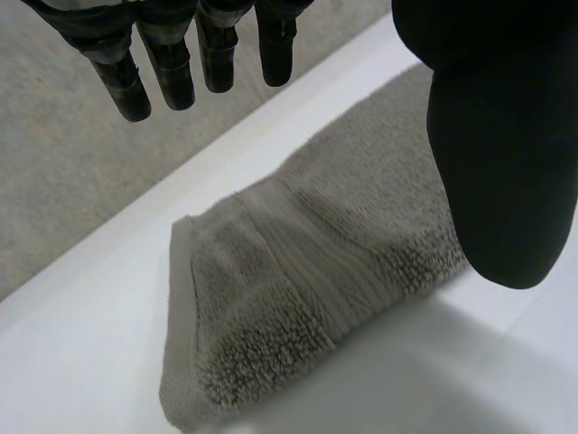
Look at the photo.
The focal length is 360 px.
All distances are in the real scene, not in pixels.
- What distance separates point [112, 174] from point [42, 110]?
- roughly 12.1 centimeters
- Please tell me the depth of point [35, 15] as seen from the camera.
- Somewhere near 45.5 centimeters.
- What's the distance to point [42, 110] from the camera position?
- Looks like 48.4 centimeters.
